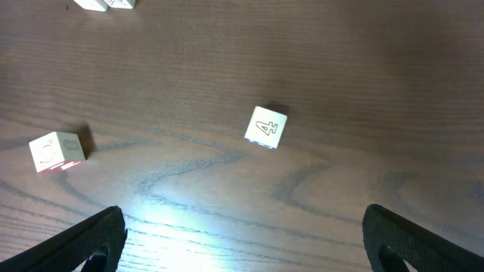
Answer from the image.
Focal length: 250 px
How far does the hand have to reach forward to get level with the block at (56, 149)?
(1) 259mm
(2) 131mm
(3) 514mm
2
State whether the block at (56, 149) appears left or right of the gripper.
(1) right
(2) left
2
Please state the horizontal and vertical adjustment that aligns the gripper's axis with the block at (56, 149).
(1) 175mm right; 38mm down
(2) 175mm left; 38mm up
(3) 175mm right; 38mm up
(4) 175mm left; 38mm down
4
